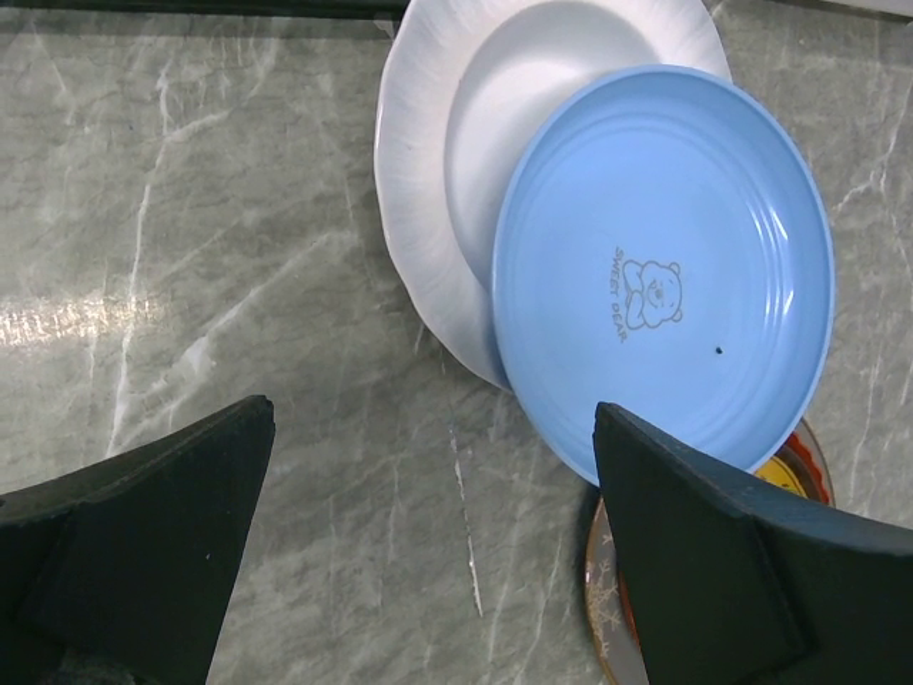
1. Splitting the image down the middle, would the right piece hold less or more of the blue plate at (664, 288) than the left piece?
More.
2. To shove the blue plate at (664, 288) toward the middle of the image, which side of it do you press on, right or left?
Right.
